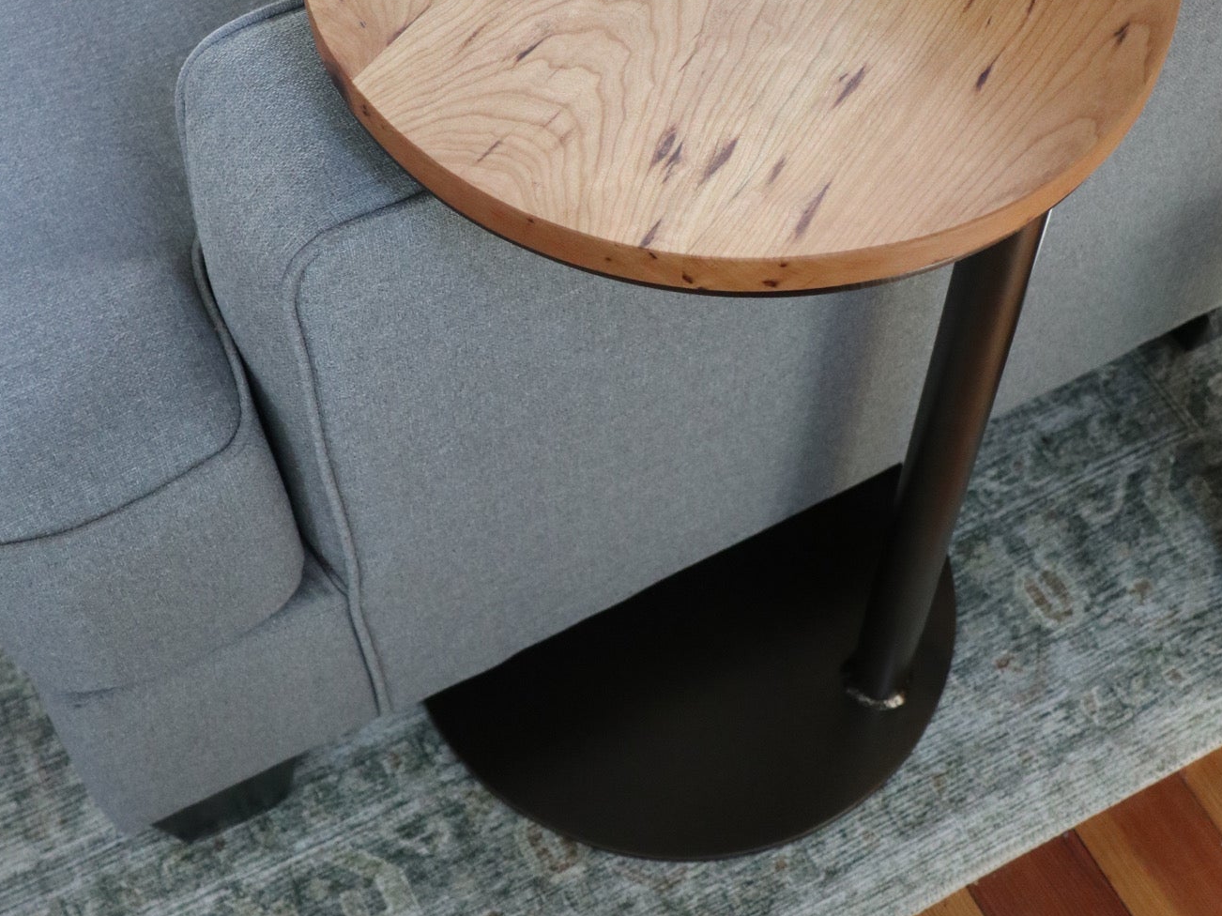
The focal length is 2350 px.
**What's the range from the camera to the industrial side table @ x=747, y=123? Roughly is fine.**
4 feet

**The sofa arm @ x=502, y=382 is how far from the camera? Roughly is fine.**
4 feet

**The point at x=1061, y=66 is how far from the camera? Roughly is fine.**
4 feet

